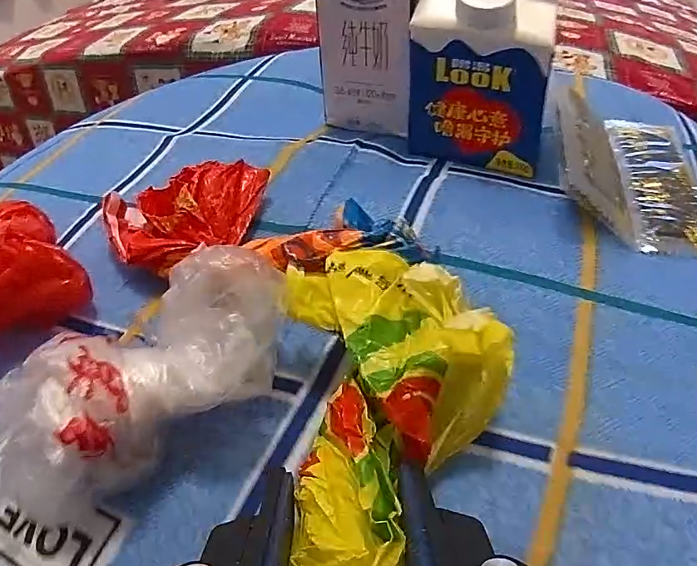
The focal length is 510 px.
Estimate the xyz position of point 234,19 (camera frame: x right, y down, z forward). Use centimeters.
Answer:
(-13.9, -33.8, 57.9)

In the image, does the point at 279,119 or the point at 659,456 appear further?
the point at 279,119

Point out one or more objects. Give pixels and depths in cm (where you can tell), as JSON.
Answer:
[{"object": "shiny foil packet", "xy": [636, 179], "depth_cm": 24.3}, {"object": "clear plastic bag", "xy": [147, 405]}, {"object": "blue checked tablecloth", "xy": [679, 430], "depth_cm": 14.1}, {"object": "blue carton", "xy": [474, 87], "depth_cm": 24.4}, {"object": "white milk carton", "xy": [363, 29], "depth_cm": 25.8}, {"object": "crumpled yellow plastic bag", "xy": [413, 337], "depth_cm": 13.6}]

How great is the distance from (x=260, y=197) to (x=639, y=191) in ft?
0.628

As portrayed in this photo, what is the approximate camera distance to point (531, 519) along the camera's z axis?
0.411 ft

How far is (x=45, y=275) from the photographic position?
0.579 feet

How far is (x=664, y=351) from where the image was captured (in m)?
0.166

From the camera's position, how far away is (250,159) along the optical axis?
0.273 metres

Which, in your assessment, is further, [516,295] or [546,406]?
[516,295]

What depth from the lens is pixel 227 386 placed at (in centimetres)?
13.1

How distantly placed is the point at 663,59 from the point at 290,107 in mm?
428

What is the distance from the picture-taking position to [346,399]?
0.428ft

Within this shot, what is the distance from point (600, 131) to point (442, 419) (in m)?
0.221

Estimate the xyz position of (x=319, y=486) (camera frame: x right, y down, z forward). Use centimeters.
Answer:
(-0.7, 4.6, 11.1)

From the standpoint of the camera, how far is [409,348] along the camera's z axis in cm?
13.3

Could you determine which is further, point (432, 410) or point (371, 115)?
point (371, 115)

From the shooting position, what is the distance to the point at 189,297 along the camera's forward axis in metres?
0.145

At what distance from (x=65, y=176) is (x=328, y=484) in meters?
0.258
